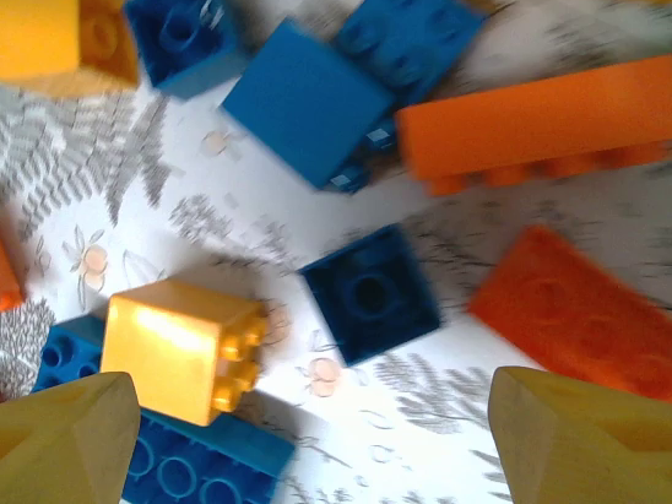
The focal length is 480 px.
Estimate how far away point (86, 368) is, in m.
0.165
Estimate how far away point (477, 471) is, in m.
0.149
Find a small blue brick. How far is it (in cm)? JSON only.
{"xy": [411, 28], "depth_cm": 13.3}
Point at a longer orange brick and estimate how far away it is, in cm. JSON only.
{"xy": [613, 117], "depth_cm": 11.0}
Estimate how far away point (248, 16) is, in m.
0.167
